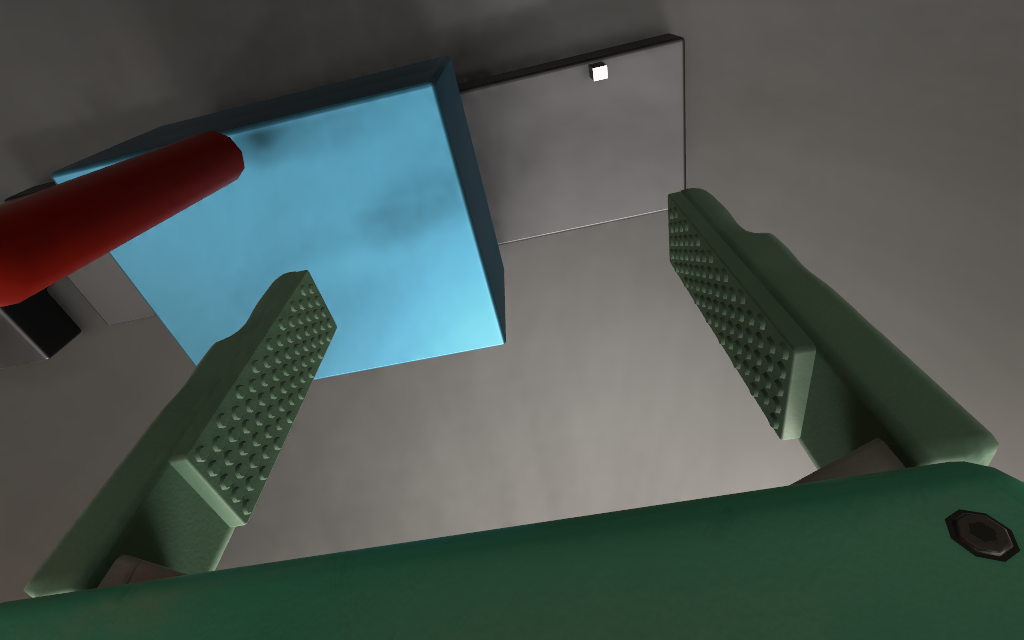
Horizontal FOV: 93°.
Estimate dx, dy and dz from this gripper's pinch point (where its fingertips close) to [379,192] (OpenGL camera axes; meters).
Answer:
(-0.041, 0.030, -0.031)

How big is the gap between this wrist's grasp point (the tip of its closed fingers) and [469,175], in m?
0.071

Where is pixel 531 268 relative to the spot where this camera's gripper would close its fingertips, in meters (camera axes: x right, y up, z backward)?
(0.019, 0.016, -0.155)

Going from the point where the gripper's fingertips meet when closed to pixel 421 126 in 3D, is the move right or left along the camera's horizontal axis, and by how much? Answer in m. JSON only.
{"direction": "left", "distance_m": 0.024}

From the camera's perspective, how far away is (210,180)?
13.7 cm

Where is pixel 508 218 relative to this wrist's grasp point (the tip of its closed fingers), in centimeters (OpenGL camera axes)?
(0.5, 3.7, -11.2)

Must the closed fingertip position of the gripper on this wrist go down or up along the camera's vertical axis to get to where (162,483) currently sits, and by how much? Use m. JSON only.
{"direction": "down", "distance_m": 0.045}

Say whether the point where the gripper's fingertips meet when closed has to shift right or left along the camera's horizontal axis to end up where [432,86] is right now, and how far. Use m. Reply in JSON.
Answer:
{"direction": "left", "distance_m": 0.019}

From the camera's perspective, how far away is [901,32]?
0.233m

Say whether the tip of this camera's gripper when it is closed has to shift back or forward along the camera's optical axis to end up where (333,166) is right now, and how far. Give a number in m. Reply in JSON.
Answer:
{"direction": "forward", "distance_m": 0.025}

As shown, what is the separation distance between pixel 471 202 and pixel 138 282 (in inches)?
5.37

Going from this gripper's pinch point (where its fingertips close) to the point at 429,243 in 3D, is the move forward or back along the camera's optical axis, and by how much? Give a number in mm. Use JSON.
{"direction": "forward", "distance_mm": 43}

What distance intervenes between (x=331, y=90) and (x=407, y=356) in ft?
0.372

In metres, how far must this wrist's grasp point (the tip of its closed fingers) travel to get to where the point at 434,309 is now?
0.067

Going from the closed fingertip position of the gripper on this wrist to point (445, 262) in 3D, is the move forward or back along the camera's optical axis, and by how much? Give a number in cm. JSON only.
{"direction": "forward", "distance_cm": 4.8}

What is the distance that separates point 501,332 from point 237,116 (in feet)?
0.442

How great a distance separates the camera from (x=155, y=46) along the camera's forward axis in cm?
22.8

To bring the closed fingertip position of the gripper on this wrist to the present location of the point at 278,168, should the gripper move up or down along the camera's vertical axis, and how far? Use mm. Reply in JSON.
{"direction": "up", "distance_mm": 37}

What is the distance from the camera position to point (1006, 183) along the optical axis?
27.7 cm

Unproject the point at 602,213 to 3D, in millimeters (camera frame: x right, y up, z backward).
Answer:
(48, 56, -257)
